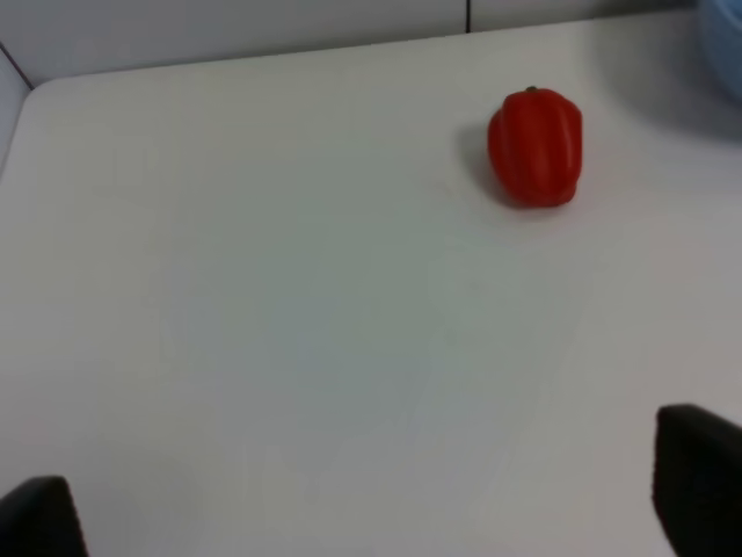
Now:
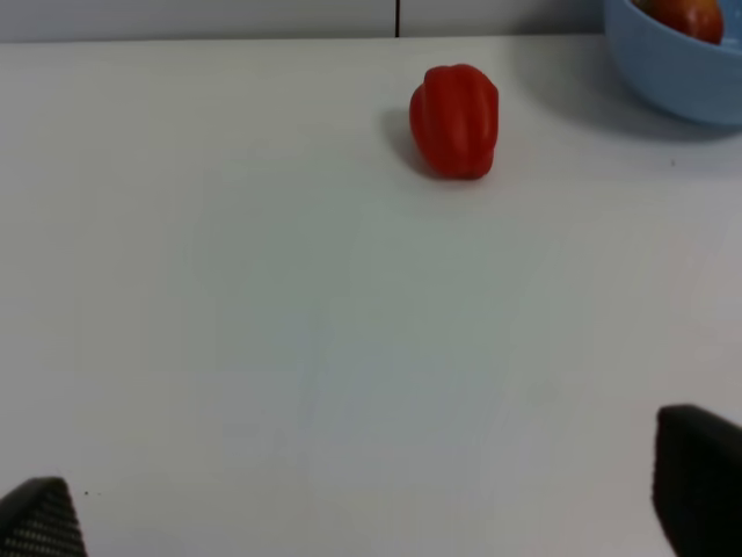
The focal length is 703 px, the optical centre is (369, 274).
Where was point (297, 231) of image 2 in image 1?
[378, 276]
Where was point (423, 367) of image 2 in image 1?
[514, 429]
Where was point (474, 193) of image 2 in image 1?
[558, 221]
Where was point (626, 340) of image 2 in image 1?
[723, 393]
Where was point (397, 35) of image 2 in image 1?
[468, 29]
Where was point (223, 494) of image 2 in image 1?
out of view
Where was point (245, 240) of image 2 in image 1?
[328, 289]
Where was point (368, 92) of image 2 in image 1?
[440, 103]
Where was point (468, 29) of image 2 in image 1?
[545, 17]
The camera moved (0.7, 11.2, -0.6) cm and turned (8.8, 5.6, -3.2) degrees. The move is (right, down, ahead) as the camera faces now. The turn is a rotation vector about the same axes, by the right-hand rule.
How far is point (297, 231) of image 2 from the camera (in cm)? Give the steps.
In image 1: (378, 276)
Lens distortion: small
Without the rotation = (378, 276) rotated by (-8.8, -5.6, 3.2) degrees = (306, 384)
Shift in y = 384 - 231 = 153 px
Pixels from centre = 384 - 274 = 110 px
Depth = (focal length × move down - pixels from centre × move ahead) / shift = (703 × 11.2 - 110 × (-0.6)) / 153 = (7873.6 - (-66)) / 153 = 7939.6 / 153 = 51.9 cm
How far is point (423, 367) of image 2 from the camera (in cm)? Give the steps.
In image 1: (514, 429)
Lens distortion: small
Without the rotation = (514, 429) rotated by (-8.8, -5.6, 3.2) degrees = (436, 550)
Shift in y = 550 - 367 = 183 px
Pixels from centre = 550 - 274 = 276 px
Depth = (focal length × move down - pixels from centre × move ahead) / shift = (703 × 11.2 - 276 × (-0.6)) / 183 = (7873.6 - (-165.6)) / 183 = 8039.2 / 183 = 43.9 cm
